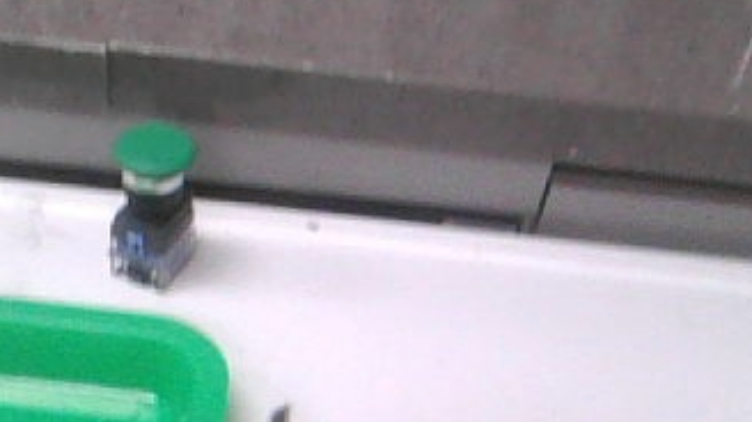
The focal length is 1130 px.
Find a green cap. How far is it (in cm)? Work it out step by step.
Pixel: (152, 147)
Endpoints: (115, 150), (196, 150)
Size in the image = 196 - 115 = 81 px
Physical size ≈ 3.6 cm
Depth = focal length × physical size / size in the image = 1130 × 3.6 / 81 = 50.2 cm
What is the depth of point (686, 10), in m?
0.606
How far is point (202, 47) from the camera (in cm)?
54.3
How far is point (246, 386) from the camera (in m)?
0.504
